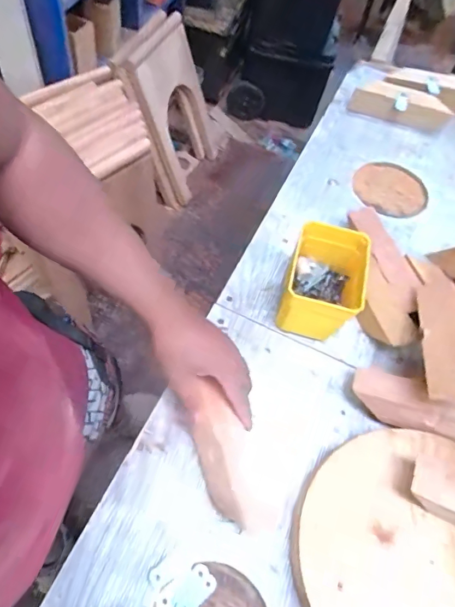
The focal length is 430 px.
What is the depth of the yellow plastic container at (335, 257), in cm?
52.6
